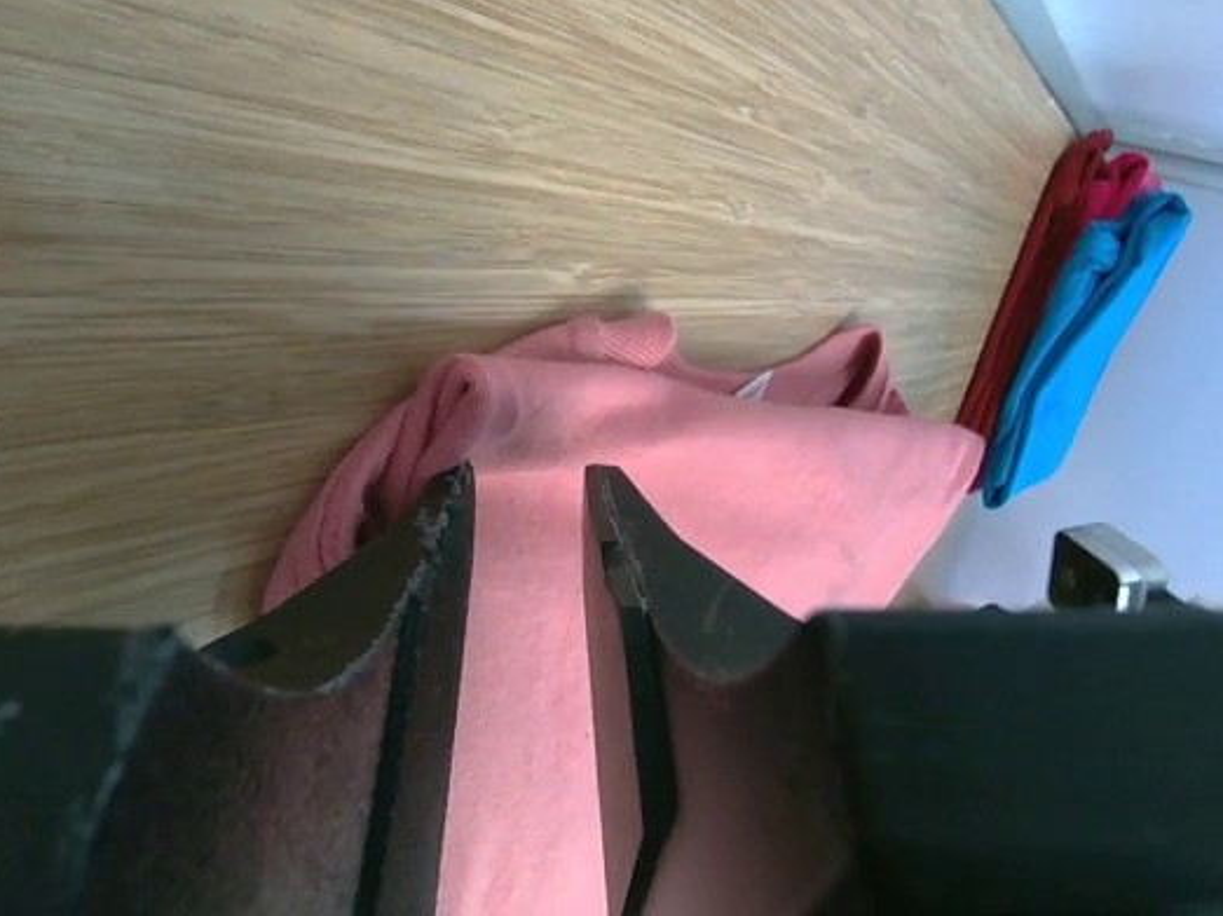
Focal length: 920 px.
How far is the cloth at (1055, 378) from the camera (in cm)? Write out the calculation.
Actual size ≈ 20.3 cm
Opposite edges: (988, 505), (1153, 195)
Size in pixels = √((1153 - 988)² + (505 - 195)²) = 351 px
Distance = focal length × actual size / size in pixels = 920 × 20.3 / 351 = 53.2 cm
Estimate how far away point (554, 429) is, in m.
0.162
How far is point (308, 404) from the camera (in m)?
0.124
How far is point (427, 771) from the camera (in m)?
0.106
